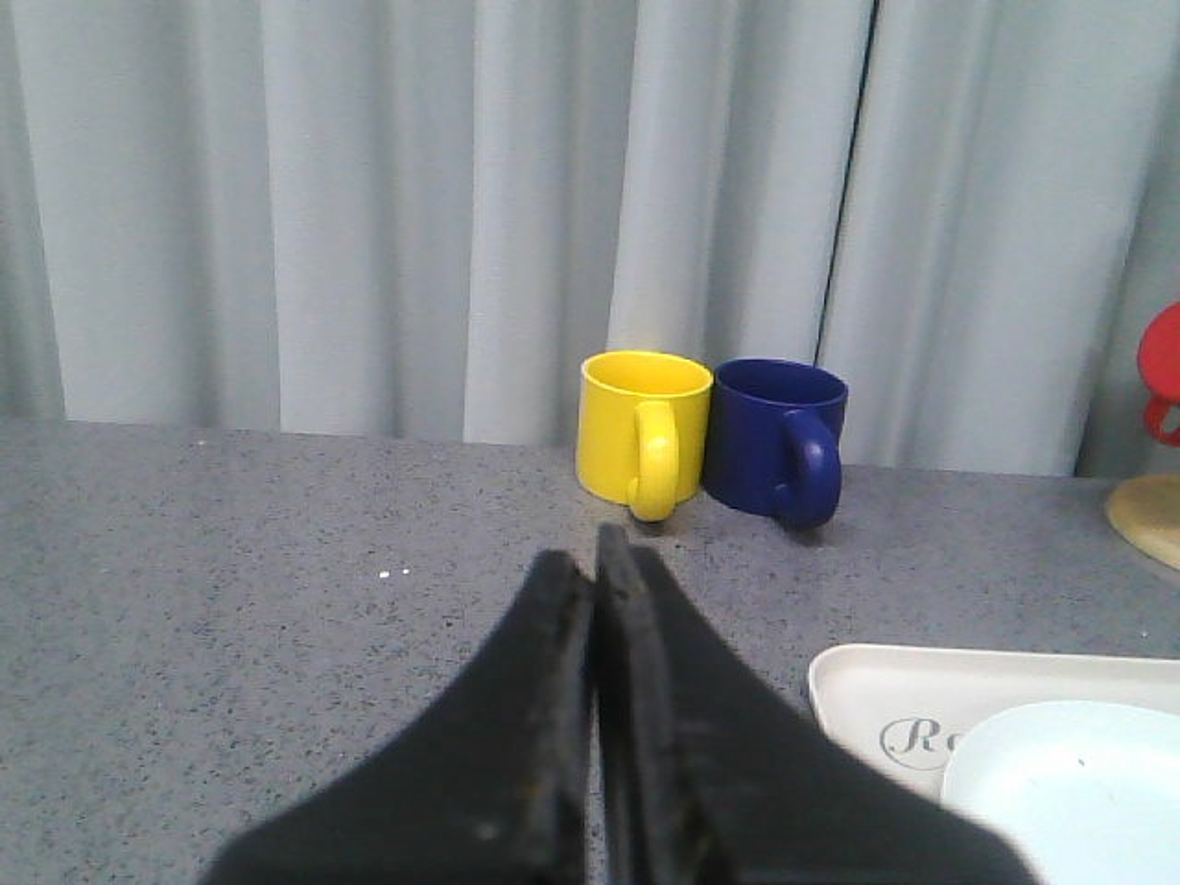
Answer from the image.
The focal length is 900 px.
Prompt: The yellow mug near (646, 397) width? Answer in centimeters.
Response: 8.3 cm

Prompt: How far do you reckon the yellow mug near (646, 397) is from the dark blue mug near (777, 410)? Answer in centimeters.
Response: 8.3 cm

